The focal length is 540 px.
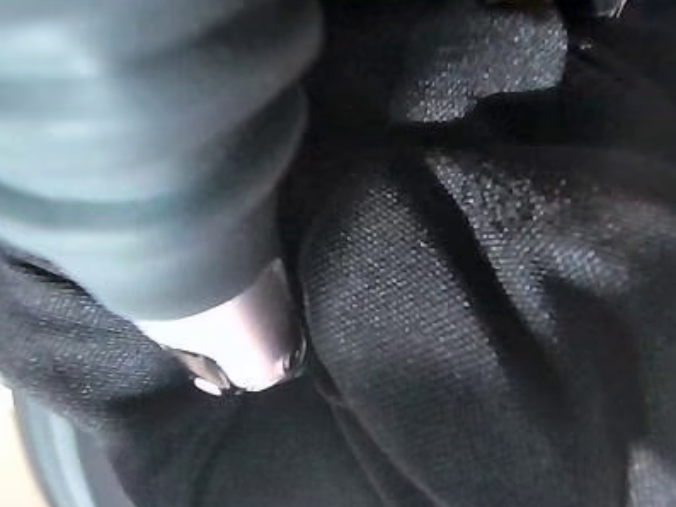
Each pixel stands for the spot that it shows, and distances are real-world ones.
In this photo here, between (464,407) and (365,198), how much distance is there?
0.029 m

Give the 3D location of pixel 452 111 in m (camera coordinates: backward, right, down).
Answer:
(-0.074, 0.016, -0.019)

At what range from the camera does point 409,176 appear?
0.067m

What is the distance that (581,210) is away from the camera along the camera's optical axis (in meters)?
0.064

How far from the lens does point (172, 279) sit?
0.213 feet

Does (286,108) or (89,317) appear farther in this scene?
(89,317)

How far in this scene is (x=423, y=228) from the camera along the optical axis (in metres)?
0.065

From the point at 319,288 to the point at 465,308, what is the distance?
1.9cm

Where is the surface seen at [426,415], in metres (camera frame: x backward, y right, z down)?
(-0.065, 0.011, 0.020)

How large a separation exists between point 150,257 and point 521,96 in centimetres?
5.3

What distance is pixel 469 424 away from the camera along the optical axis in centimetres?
6.4

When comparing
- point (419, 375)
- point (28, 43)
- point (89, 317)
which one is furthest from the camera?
point (89, 317)

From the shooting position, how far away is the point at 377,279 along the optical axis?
0.220ft

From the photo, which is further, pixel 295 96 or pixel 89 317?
pixel 89 317

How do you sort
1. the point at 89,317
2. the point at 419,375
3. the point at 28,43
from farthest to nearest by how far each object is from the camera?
the point at 89,317 → the point at 419,375 → the point at 28,43

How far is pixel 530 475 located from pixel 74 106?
0.062 metres

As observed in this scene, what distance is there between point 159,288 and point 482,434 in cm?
4.3

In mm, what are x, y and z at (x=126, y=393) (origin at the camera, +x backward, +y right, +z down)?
(-101, -39, 26)

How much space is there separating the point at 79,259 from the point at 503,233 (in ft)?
0.162

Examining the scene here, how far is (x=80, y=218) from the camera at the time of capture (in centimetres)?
6.0

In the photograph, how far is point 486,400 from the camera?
0.206 feet

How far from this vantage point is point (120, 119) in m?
0.050
